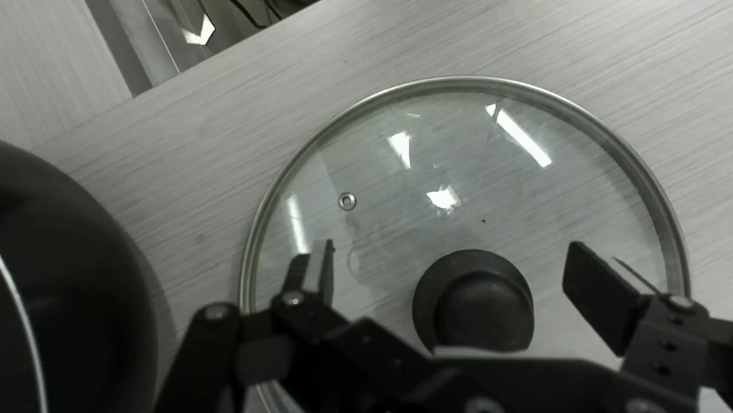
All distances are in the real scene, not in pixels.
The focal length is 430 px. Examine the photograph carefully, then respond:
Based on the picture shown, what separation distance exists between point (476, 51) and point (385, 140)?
7.4 cm

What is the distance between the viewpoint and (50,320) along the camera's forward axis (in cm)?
15.7

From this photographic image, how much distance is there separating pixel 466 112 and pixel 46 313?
219 mm

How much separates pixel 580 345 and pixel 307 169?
7.50 inches

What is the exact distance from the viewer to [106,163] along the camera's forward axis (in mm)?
255

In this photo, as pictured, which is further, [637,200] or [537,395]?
[637,200]

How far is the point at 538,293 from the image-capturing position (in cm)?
24.9

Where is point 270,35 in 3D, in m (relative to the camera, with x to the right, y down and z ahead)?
(-0.056, -0.100, 0.251)

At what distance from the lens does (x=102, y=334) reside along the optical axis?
185 mm

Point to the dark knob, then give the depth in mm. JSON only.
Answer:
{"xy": [473, 299], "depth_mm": 191}

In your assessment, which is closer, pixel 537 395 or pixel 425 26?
pixel 537 395

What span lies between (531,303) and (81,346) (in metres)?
0.19

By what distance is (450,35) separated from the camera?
0.813 ft

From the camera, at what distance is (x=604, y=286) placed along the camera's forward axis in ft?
0.44

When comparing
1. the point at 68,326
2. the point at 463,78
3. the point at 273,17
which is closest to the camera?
the point at 68,326

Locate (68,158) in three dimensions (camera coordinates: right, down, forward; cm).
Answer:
(-17.8, -2.9, 25.5)

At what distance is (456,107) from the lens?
24.7cm

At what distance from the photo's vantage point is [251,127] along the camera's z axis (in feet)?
0.83
